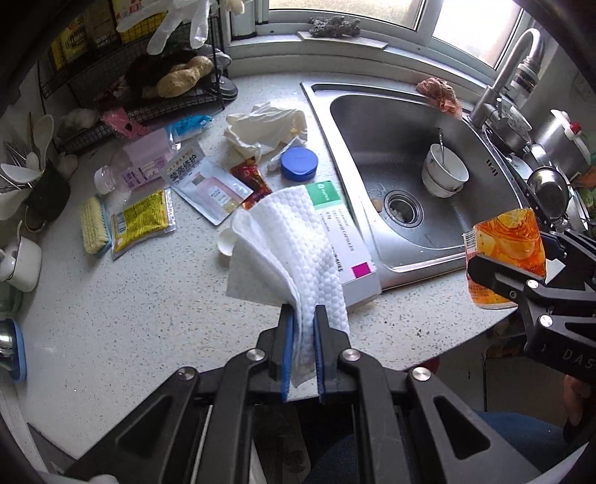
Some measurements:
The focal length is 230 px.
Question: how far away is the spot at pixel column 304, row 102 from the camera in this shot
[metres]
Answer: Approx. 0.336 meters.

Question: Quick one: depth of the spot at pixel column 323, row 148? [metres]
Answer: Approx. 0.289 meters.

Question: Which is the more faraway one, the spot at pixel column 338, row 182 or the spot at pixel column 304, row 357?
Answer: The spot at pixel column 338, row 182.

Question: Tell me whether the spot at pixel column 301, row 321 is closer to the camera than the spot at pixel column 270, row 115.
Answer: Yes.

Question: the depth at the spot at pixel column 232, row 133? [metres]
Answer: Approx. 0.239 meters.

